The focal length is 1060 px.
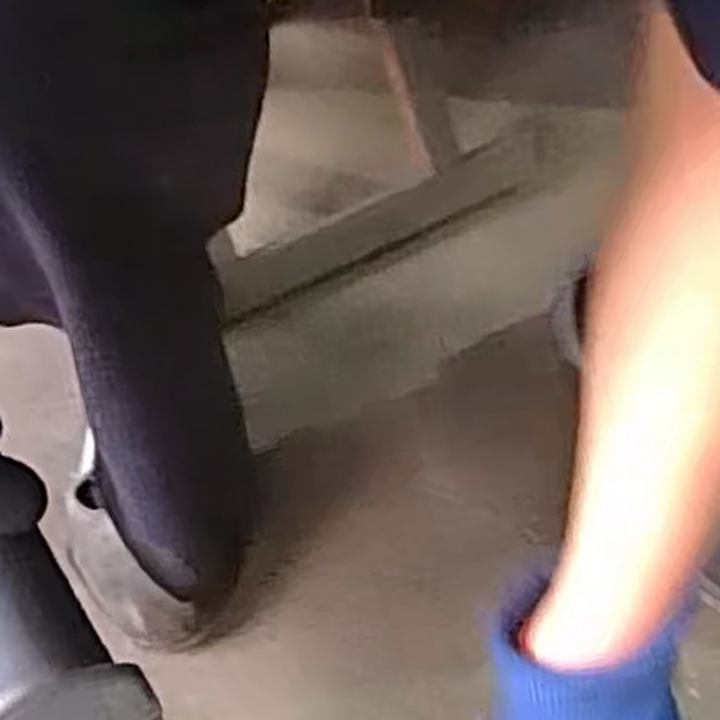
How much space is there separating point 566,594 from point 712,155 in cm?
14.9

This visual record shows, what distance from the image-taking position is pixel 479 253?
70.0 centimetres

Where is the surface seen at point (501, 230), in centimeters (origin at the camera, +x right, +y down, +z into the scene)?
(9.1, -7.9, 70.4)

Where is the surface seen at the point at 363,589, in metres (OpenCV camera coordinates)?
(0.002, 0.126, 0.569)

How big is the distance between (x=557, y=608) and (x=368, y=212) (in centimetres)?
39.3

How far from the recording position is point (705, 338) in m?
0.319

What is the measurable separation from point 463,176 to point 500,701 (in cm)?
41.2

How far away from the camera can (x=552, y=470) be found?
1.918ft

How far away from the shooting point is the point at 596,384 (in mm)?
357

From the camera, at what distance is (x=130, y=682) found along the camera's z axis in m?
0.379

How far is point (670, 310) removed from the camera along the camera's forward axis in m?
0.322

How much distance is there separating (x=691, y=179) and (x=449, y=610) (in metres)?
0.312

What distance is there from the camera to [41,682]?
0.367 meters

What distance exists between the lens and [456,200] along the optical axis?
0.710 meters

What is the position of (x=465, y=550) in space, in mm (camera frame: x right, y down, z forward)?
(58, 106, 573)

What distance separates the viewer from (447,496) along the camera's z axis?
0.592 m
